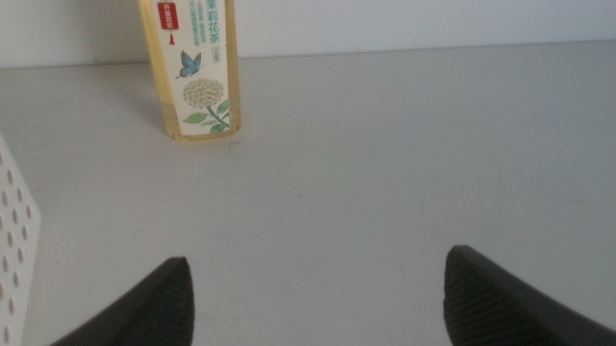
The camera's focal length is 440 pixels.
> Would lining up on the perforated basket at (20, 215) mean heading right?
nope
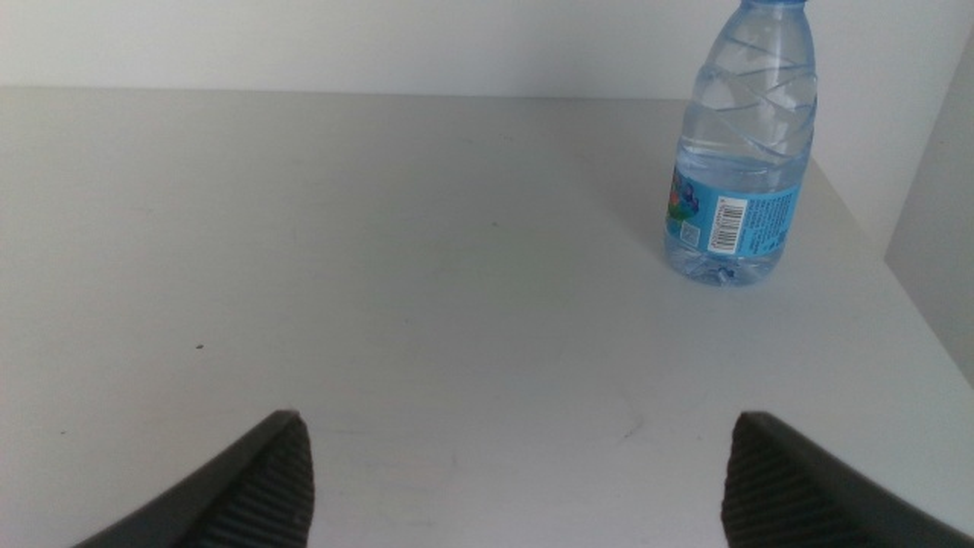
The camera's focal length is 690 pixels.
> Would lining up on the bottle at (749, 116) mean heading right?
yep
